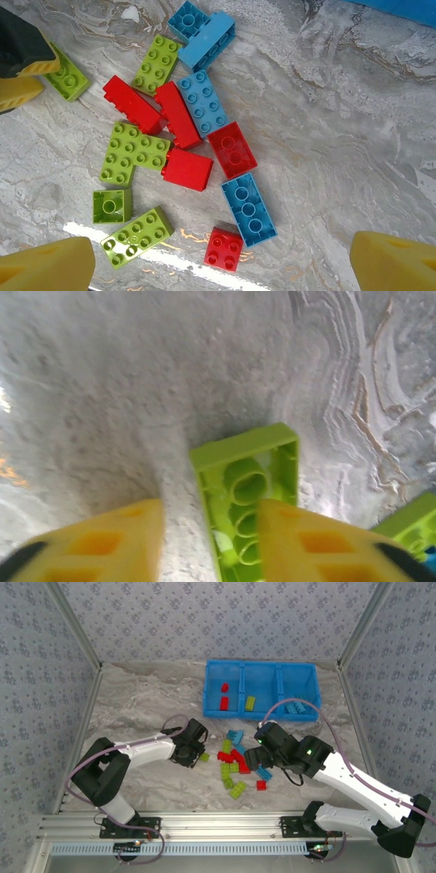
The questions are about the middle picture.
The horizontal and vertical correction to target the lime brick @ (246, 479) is 0.5in to the right and 0.5in up.
